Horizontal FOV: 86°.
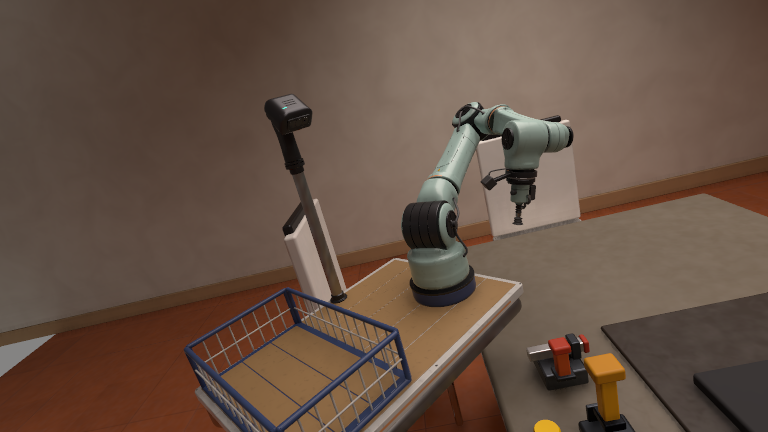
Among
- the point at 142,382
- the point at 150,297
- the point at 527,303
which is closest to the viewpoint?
the point at 527,303

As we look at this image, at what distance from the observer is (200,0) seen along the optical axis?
3161 millimetres

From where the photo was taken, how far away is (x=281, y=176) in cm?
359.2

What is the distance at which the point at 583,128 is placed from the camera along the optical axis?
134.78 inches

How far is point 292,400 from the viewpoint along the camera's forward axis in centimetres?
83.3

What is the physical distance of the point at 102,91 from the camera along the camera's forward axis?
11.112 feet

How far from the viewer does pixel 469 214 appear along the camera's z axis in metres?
3.677

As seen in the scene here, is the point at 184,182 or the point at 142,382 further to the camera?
the point at 184,182

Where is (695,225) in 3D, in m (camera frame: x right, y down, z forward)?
(1.157, 0.035, 1.540)

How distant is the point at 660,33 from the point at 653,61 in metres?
0.202

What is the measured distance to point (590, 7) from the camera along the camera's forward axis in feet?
10.289

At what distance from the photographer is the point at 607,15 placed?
3.152 m

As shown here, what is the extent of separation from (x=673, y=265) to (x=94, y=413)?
3.311 m

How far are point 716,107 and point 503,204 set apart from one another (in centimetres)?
235.2

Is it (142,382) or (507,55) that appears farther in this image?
(507,55)

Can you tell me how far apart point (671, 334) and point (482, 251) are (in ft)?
2.650

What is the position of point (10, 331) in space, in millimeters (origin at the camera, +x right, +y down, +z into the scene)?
(-3713, 1148, 4123)

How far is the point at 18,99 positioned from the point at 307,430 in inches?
163.33

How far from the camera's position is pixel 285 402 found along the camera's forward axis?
0.830m

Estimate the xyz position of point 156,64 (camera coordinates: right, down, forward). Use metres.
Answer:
(-1.818, -1.210, 3.314)

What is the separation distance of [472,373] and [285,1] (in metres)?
2.910

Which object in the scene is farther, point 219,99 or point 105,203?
point 105,203

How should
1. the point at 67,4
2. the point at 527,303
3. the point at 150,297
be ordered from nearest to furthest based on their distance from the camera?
the point at 527,303 → the point at 67,4 → the point at 150,297
